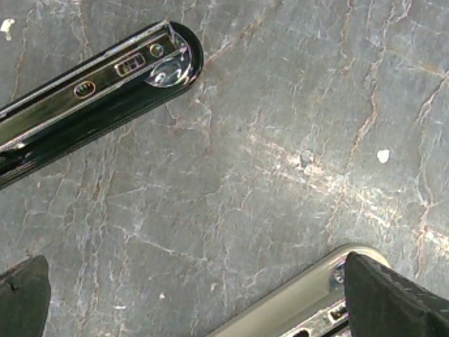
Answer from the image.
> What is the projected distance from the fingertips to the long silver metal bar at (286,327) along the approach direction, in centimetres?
2.9 cm from the fingertips.
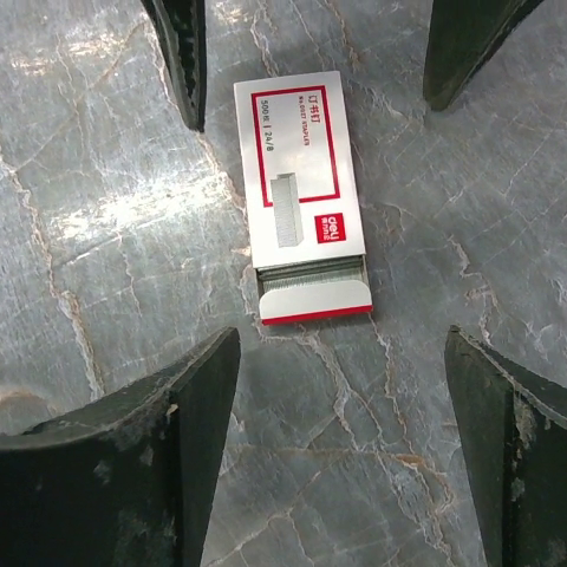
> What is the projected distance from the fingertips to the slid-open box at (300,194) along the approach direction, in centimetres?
4.6 cm from the fingertips.
